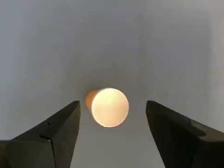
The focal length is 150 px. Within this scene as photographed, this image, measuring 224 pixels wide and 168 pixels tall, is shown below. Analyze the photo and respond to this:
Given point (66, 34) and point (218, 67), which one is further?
point (218, 67)

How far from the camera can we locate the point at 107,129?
16.1 cm

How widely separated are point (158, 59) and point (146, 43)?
2.3 cm

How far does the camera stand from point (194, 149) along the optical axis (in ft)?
0.210

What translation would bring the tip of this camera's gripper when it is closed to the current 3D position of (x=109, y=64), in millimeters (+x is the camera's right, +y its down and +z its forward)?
(-7, -39, 55)

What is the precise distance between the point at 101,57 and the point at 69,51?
33 mm

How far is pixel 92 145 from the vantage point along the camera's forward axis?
0.156 meters

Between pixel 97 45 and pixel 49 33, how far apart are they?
5.0cm

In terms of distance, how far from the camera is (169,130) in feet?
0.266

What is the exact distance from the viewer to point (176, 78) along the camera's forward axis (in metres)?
0.186

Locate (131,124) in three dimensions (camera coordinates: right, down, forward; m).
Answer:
(0.021, 0.045, 0.168)

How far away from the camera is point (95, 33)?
162mm

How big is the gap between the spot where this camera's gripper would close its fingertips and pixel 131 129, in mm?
69

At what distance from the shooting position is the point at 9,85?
0.450 ft

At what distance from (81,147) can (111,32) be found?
126 mm

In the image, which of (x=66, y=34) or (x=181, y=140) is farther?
(x=66, y=34)

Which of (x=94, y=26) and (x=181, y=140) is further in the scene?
(x=94, y=26)

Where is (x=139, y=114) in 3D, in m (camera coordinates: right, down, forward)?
(0.030, 0.034, 0.172)

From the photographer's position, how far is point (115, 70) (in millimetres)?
166

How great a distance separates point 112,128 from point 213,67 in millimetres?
151

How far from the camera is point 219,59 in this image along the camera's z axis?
0.206 metres

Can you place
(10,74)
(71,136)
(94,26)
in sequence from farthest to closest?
(94,26) → (10,74) → (71,136)

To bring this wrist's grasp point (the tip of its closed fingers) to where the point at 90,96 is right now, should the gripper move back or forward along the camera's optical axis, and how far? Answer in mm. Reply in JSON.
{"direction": "forward", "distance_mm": 37}

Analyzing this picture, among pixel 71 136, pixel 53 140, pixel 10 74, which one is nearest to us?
pixel 53 140

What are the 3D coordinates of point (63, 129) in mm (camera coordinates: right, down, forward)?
(-22, 21, 68)

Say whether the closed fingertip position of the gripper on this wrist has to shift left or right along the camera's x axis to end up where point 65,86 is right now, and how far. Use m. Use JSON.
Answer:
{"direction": "left", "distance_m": 0.051}

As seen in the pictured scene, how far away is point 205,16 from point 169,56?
0.077 metres
